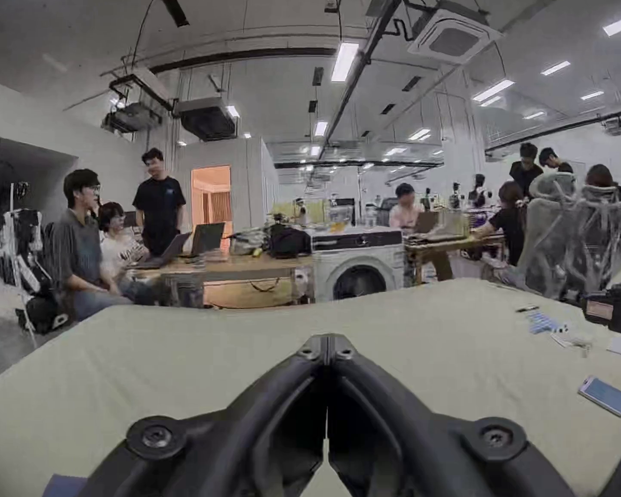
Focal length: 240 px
lens-to-spot at 396,22 distance (m) ... 2.47
range to the spot at 283,242 (m) ... 1.38
the spot at 337,332 camera distance (m) ... 0.81
the spot at 477,168 observed depth (m) ... 5.50
deeper object, the spot at 127,336 vs the spot at 421,131 ... spot at 421,131
